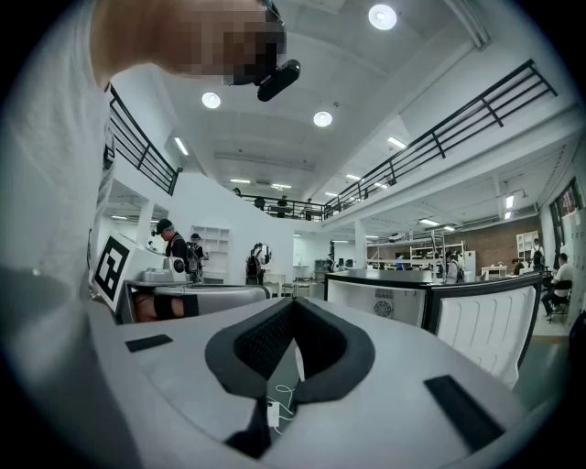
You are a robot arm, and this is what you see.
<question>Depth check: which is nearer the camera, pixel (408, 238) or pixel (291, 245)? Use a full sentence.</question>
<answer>Between pixel (291, 245) and pixel (408, 238), the nearer to the camera turns out to be pixel (408, 238).</answer>
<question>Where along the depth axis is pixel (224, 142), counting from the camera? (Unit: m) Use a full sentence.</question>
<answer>From the lens, pixel (224, 142) is about 4.23 m away.</answer>
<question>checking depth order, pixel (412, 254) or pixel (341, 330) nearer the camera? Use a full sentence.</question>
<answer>Of pixel (412, 254) and pixel (341, 330), the shallower in depth is pixel (341, 330).</answer>
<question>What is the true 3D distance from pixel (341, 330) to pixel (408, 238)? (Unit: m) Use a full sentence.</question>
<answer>Measured point to point, pixel (341, 330) and pixel (408, 238) are 3.27 m apart.</answer>
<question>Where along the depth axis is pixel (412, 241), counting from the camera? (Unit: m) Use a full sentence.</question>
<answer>Pixel (412, 241) lies at roughly 2.24 m from the camera.</answer>
